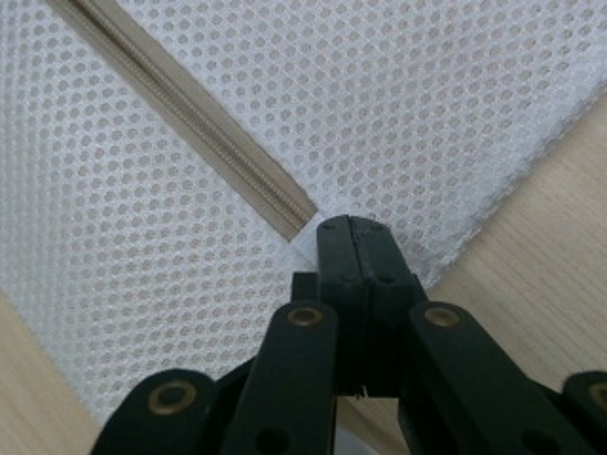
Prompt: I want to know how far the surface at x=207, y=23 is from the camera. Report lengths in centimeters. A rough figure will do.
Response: 13 centimeters

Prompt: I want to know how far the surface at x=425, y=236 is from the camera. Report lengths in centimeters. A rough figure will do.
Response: 11 centimeters

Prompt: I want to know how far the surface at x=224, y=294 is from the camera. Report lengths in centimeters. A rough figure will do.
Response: 12 centimeters

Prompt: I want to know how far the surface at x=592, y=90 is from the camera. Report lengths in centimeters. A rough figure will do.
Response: 10 centimeters

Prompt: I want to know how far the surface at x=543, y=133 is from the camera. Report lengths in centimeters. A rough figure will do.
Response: 10 centimeters

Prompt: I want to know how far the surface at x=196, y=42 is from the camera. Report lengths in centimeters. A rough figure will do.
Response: 13 centimeters

